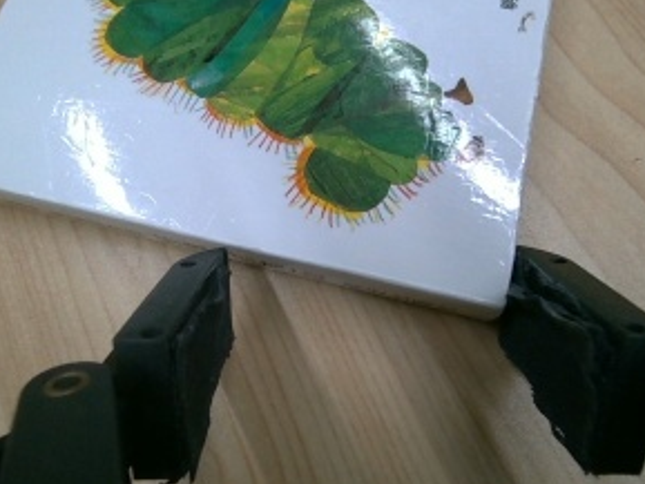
- i need the depth for the point at 456,398
In mm, please. No need to be exact.
- 103 mm
- Tell me how far into the scene the point at 469,155 sits, measured from the camera. In mm, please. No need to be exact.
- 88 mm
- between the point at 43,284 and the point at 52,201 which is further from camera
- the point at 43,284
- Say the depth of the point at 505,177. In mm, please. No need to be exact.
- 87 mm
- i need the depth for the point at 108,344
In mm, please. No need to be exact.
- 109 mm
- what is distance of the point at 512,157 to the camera
In mm, please. No need to be exact.
- 88 mm
